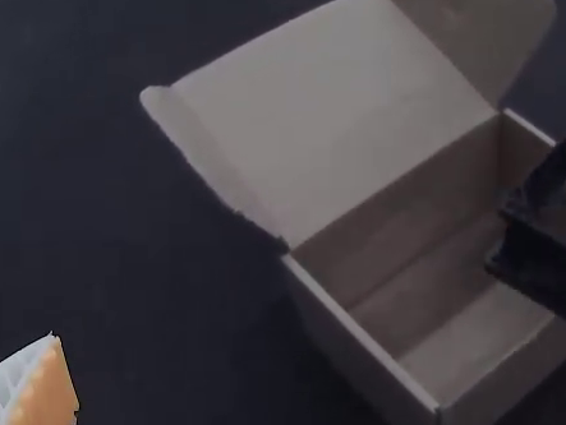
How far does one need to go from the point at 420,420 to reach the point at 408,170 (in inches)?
5.75

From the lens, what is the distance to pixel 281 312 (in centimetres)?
46.6

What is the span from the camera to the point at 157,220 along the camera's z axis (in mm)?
541

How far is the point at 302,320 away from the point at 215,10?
1.296 ft

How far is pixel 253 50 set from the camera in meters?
0.42

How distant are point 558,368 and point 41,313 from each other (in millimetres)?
371

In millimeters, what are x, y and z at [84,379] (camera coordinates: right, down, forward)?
(-140, 114, 459)

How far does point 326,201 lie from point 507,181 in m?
0.14

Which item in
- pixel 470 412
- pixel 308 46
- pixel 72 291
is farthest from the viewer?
pixel 72 291

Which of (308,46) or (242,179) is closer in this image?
(242,179)

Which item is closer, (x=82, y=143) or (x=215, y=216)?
(x=215, y=216)

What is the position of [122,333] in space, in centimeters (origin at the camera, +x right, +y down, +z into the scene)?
(-11.4, 8.4, 47.8)

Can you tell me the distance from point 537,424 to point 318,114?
22.6 centimetres

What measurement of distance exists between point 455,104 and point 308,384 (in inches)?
7.77

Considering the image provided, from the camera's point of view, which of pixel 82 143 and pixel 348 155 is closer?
pixel 348 155

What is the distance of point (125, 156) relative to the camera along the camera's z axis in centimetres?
59.5

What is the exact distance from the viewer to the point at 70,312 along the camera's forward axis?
0.50 metres

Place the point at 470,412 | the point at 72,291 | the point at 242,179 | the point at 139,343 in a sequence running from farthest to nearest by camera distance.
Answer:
the point at 72,291, the point at 139,343, the point at 242,179, the point at 470,412

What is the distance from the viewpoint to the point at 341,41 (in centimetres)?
43.4

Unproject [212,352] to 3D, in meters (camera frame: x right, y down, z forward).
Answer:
(-0.047, 0.092, 0.455)

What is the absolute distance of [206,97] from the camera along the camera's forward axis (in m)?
0.41

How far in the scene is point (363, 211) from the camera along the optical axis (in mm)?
398

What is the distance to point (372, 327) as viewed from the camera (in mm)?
441
